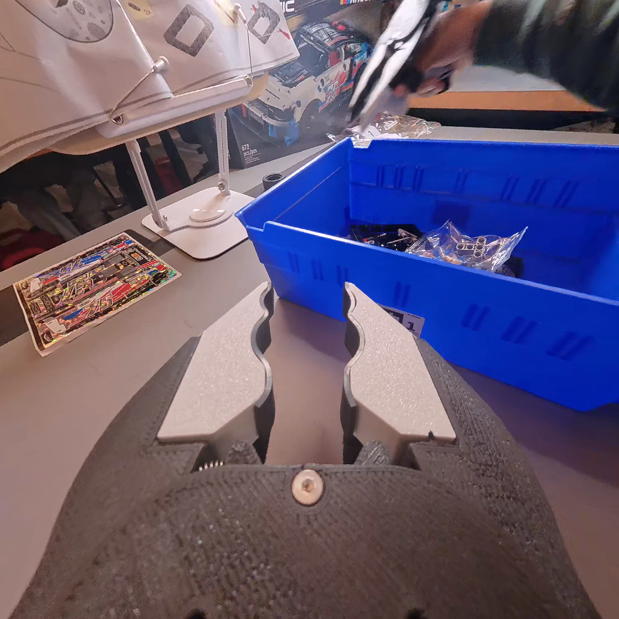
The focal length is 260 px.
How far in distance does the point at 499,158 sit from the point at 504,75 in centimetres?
67.9

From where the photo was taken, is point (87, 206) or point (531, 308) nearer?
point (531, 308)

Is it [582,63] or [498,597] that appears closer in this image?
[498,597]

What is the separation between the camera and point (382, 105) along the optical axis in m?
0.377

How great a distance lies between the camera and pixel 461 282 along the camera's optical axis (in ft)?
0.487

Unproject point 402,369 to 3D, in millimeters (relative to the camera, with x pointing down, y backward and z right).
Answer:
(19, -81, 29)

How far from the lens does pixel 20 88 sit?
0.681ft

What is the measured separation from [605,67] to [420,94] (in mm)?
208

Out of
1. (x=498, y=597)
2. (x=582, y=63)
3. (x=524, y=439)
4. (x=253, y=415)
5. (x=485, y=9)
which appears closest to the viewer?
(x=498, y=597)

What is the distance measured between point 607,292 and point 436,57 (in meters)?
0.362

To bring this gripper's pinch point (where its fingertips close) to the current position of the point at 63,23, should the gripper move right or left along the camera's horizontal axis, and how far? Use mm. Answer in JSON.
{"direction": "left", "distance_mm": 209}

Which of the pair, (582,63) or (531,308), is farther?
(582,63)

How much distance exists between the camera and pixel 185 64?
29.7 centimetres

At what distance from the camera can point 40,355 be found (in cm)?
27.2

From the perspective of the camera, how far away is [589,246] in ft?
0.855

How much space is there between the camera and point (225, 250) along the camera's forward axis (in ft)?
1.205

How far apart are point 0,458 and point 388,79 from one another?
57.1 centimetres

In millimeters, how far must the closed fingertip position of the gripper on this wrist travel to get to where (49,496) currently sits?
233

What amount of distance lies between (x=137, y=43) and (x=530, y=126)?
74.7 cm

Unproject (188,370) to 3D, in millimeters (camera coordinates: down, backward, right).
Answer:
(19, -80, -37)

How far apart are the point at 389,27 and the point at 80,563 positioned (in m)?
0.572

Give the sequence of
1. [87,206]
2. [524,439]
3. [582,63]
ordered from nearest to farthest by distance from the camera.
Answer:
[524,439] < [582,63] < [87,206]

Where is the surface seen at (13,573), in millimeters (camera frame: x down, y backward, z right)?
(157, -154, -176)

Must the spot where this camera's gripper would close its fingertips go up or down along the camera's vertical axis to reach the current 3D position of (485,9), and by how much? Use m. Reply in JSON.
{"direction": "up", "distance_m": 0.347}

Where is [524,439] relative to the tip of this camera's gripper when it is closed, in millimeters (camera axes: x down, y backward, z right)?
(100, -19, 142)

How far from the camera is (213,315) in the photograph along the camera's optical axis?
28.4cm

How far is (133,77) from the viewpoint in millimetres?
258
